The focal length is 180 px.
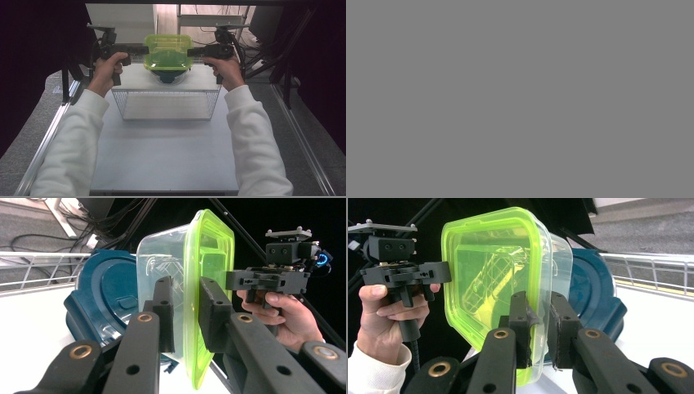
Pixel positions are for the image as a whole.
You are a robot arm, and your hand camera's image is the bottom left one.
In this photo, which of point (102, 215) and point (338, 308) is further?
point (102, 215)

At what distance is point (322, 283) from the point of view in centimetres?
100.2

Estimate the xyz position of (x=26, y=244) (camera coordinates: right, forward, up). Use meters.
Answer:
(-1.026, 1.229, 0.364)

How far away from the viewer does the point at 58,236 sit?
1479mm

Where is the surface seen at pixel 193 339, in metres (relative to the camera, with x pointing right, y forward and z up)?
(0.012, 0.109, -0.027)

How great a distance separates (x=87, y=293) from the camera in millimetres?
156

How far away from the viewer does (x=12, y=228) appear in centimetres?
123.0

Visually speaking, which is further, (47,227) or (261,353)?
(47,227)

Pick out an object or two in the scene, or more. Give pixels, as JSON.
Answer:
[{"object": "container", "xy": [161, 255]}, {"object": "green lid", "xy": [208, 250]}]

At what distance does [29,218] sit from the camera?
138.5cm

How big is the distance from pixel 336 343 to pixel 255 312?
1.068 m

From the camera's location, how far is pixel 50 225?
4.924 feet

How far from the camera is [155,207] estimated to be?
1.394 metres

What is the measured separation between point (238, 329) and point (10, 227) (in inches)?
67.32

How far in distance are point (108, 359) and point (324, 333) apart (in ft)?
4.313

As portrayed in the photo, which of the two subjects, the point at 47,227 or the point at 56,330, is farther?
the point at 47,227

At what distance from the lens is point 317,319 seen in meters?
1.012

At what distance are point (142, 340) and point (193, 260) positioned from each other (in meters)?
0.056
